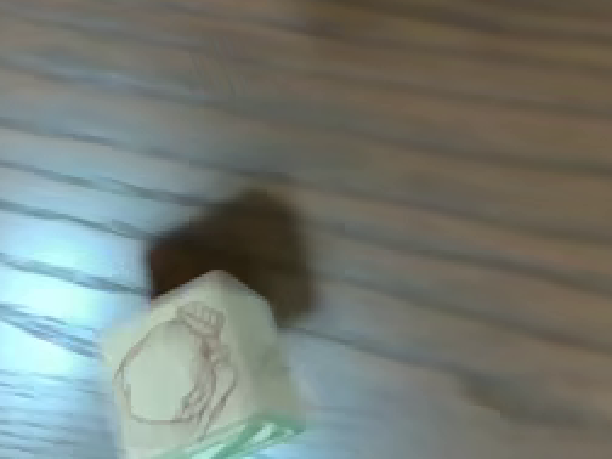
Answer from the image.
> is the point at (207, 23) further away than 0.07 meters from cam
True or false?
true
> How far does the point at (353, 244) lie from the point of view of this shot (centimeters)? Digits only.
18.0
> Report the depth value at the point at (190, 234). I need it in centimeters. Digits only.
17.8
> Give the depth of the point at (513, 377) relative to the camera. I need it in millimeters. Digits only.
193
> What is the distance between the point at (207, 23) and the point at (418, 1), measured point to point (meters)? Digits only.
0.043
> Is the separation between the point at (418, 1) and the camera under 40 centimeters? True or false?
true
